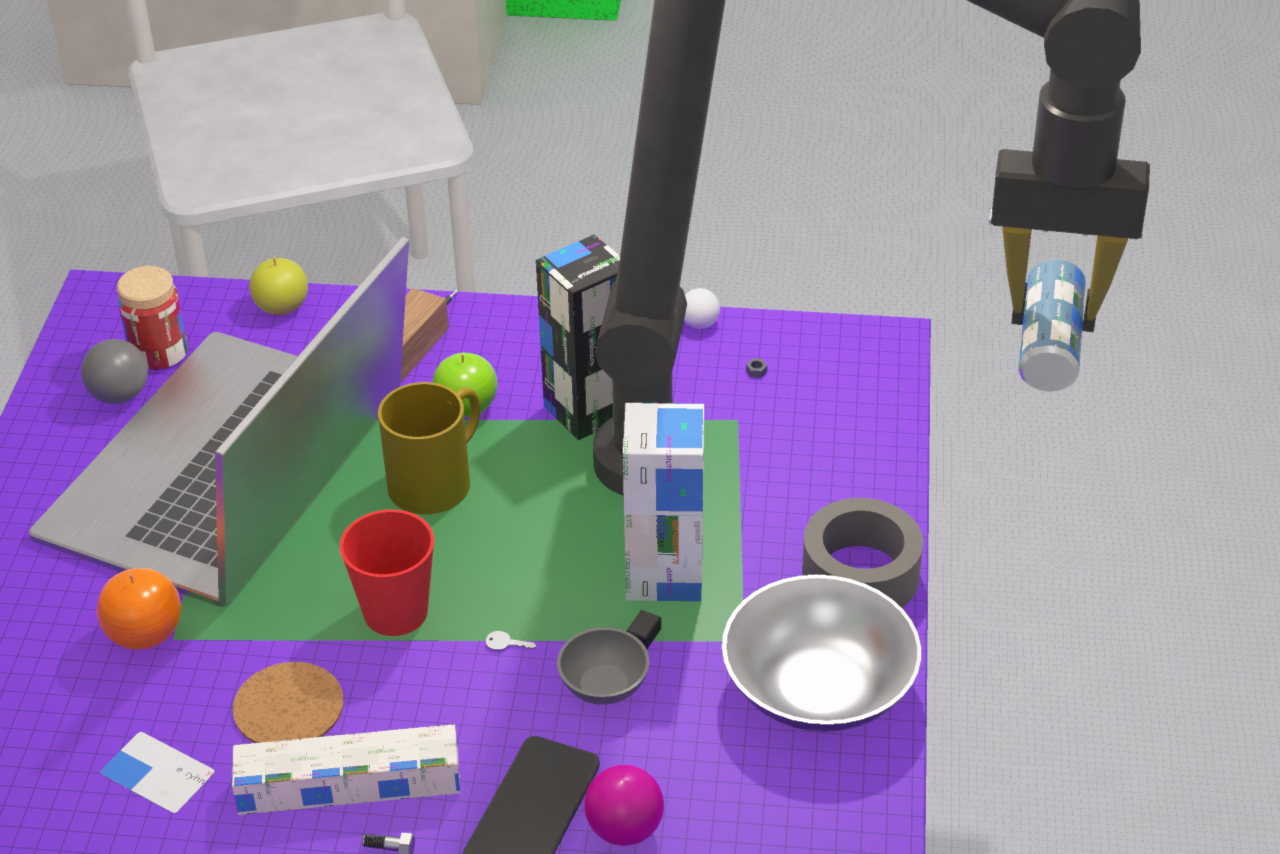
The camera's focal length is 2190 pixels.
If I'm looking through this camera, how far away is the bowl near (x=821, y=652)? 1.99 meters.
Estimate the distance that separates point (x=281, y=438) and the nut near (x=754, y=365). 0.53 meters.
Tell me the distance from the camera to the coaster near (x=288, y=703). 1.95 meters.
